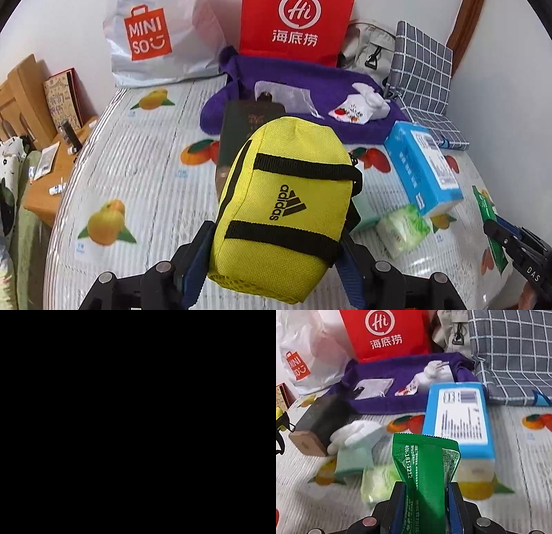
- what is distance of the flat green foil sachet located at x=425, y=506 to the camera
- Maybe 9.6 centimetres.
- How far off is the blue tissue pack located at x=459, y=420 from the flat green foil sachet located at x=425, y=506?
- Looks like 15.5 centimetres.
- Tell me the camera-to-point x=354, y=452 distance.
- Somewhere near 28.0 centimetres.
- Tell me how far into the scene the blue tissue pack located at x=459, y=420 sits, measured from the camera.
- It's roughly 23.3 centimetres from the lens.
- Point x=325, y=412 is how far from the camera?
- That's 32.7 centimetres.
